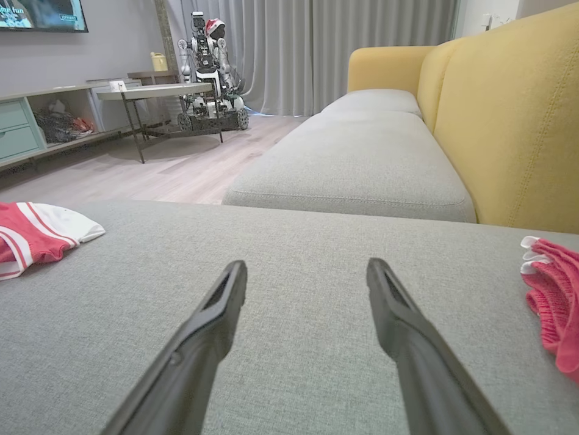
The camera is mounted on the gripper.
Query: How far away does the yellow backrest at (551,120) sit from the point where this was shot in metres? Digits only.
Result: 0.43
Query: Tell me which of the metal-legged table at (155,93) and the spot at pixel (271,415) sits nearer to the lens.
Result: spot at pixel (271,415)
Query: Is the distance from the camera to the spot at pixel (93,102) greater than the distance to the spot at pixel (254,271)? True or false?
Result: true
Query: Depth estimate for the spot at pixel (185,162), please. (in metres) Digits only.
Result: 2.09
